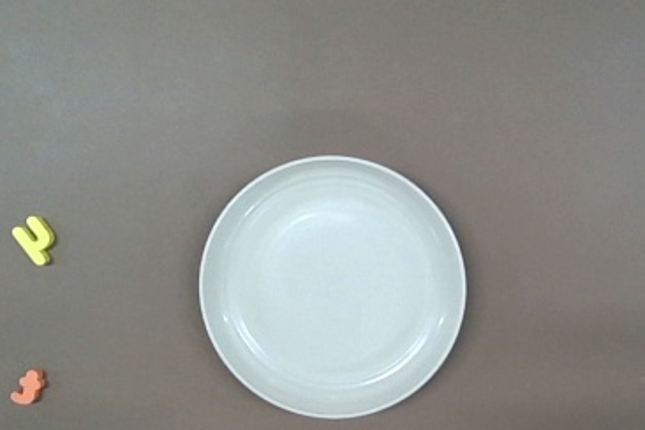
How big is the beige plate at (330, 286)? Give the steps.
Physical size ≈ 20.0 cm
Edge pixels: (198, 287), (466, 287)
Size in pixels = 466 - 198 = 268 px
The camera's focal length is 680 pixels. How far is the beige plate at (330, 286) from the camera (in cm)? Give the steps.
Distance from the camera = focal length · physical size / size in pixels = 680 · 20.0 / 268 = 50.7 cm
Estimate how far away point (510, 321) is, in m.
0.54
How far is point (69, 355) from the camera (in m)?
0.54
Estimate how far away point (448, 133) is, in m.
0.51
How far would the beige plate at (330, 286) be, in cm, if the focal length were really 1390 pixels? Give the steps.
Distance from the camera = focal length · physical size / size in pixels = 1390 · 20.0 / 268 = 103.7 cm
